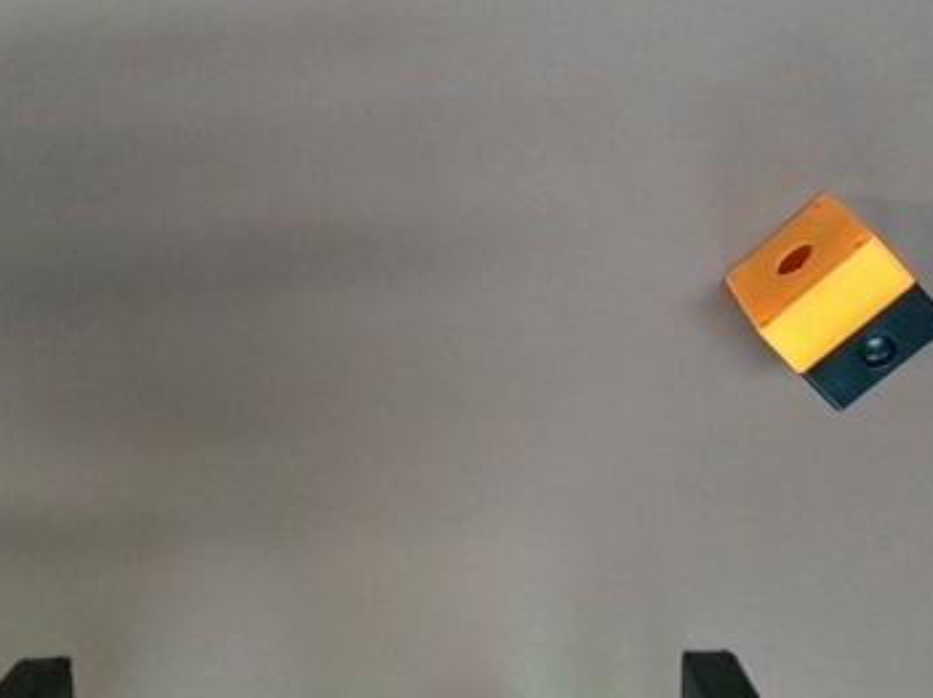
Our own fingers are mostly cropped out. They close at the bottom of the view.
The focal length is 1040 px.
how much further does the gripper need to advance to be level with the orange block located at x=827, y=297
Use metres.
Roughly 0.332 m ahead of the tips.
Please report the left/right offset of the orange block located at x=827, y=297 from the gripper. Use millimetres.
Maybe 196 mm right.
